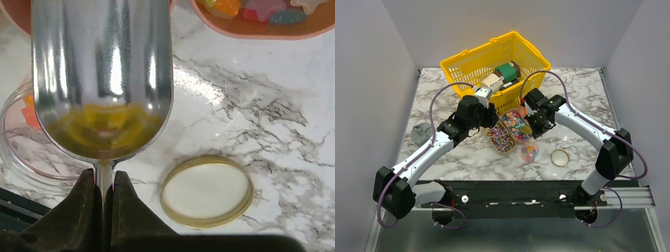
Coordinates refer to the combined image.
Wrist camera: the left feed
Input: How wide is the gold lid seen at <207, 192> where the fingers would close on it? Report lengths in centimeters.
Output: 8.8
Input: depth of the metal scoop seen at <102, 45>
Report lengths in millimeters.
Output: 122
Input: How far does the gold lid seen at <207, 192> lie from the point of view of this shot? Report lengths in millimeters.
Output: 305
